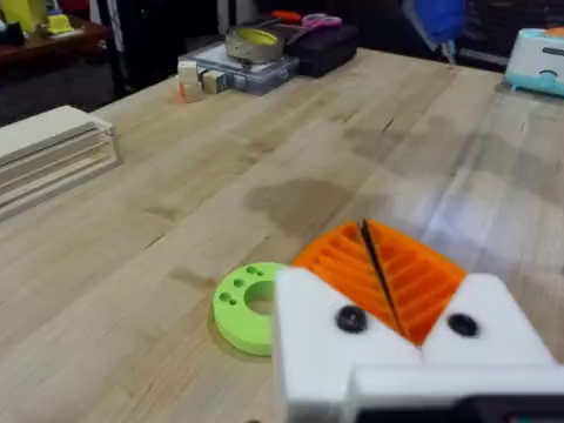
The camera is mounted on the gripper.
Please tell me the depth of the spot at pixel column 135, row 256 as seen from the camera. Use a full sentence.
Relative to the camera, the spot at pixel column 135, row 256 sits at a depth of 0.414 metres.
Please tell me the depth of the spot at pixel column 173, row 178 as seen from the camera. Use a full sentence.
Relative to the camera, the spot at pixel column 173, row 178 sits at a depth of 0.529 metres.
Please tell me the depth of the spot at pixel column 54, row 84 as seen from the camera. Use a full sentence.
Relative to the camera, the spot at pixel column 54, row 84 sits at a depth of 3.020 metres.
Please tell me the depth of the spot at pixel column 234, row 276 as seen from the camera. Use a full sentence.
Relative to the camera, the spot at pixel column 234, row 276 sits at a depth of 0.369 metres.
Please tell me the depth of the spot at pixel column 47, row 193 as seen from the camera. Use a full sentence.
Relative to the camera, the spot at pixel column 47, row 193 sits at a depth of 0.484 metres.
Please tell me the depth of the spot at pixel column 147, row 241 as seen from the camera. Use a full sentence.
Relative to the camera, the spot at pixel column 147, row 241 sits at a depth of 0.432 metres.
